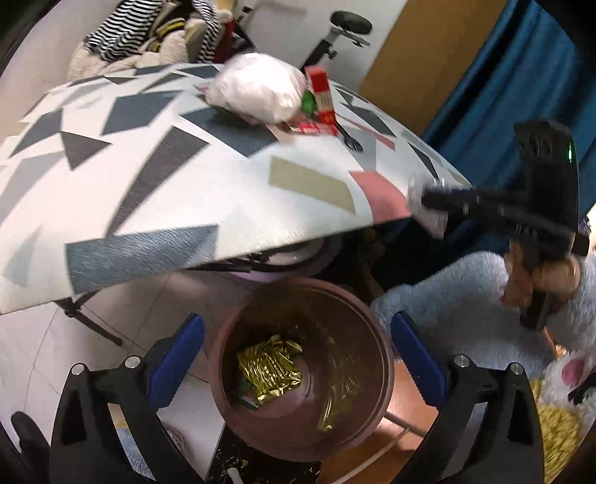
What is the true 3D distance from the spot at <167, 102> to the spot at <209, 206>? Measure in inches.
Approximately 8.9 inches.
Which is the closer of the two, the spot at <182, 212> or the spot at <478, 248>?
The spot at <182, 212>.
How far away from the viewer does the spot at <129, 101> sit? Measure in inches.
Approximately 8.6 inches.
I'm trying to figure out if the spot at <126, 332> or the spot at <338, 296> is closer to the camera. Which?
The spot at <338, 296>.
